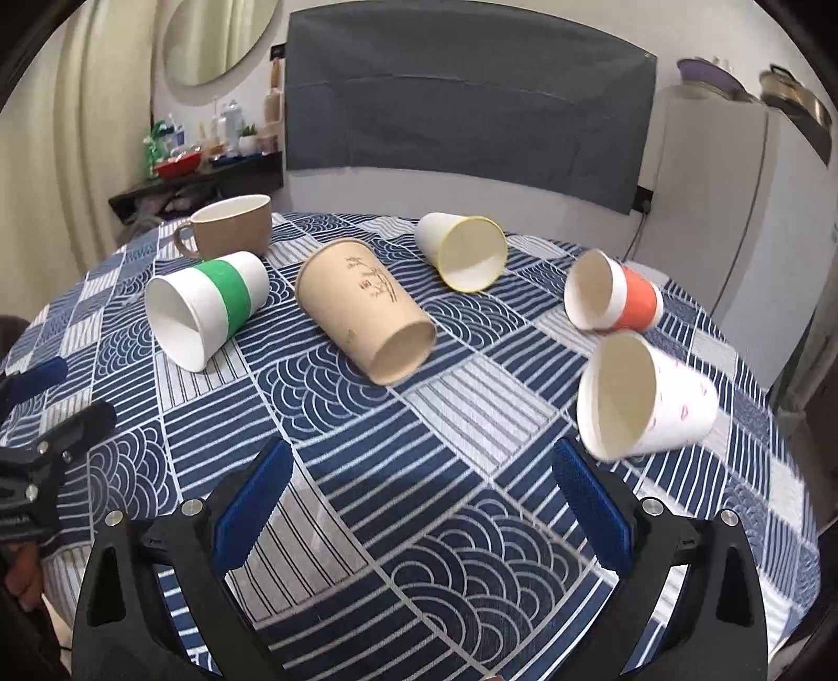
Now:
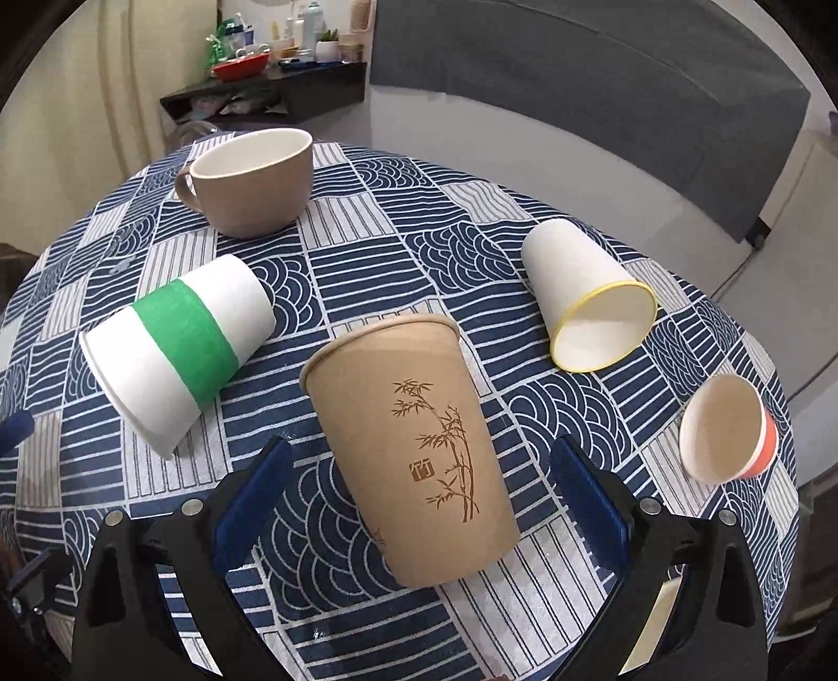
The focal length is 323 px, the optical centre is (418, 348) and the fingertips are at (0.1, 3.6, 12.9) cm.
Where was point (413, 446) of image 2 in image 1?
[358, 277]
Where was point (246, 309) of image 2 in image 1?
[256, 275]
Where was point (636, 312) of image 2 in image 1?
[495, 246]
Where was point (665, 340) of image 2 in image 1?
[542, 272]
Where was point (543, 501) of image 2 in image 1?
[462, 350]
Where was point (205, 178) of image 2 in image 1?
[203, 222]
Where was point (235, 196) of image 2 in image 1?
[226, 234]
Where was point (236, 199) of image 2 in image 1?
[226, 236]
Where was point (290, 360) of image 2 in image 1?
[279, 314]
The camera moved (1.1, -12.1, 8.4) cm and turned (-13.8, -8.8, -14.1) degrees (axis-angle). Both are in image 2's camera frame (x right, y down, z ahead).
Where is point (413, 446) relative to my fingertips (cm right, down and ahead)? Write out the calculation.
Same point in image 1: (358, 277)
Lens distortion: small
Corrected for the turn = (358, 277) rotated by (13.8, 8.8, 14.1) degrees = (435, 184)
Parallax in y = 184 − 446 = -262 px
Pixels from centre = 184 − 348 = -164 px
Depth = (focal length × move down − pixels from centre × move ahead) ÷ parallax = (323 × (-12.1) − (-164) × 8.4) ÷ (-262) = (-3908.3 − (-1377.6)) ÷ (-262) = -2530.7 ÷ (-262) = 9.7 cm
Right of the camera = (x − centre x) × depth ÷ focal length = (413 − 418) × 9.7 ÷ 323 = -0.2 cm
Down from the camera = (y − centre y) × depth ÷ focal length = (446 − 348) × 9.7 ÷ 323 = 2.9 cm
From the fingertips = (right, down, depth) − fingertips = (-0.2, 2.9, 9.7) − (0.1, 3.6, 12.9) = (-0.3, -0.7, -3.2) cm
Between the fingers? maybe
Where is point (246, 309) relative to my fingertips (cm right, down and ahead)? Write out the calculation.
Same point in image 1: (256, 275)
Lens distortion: too large to triangulate
Depth by eye ≈ 13.5 cm
Right of the camera ≈ -8.0 cm
Down from the camera ≈ -1.8 cm
From the fingertips = (right, down, depth) − fingertips = (-8.0, -1.8, 13.5) − (0.1, 3.6, 12.9) = (-8.1, -5.4, 0.6) cm
Between the fingers? no
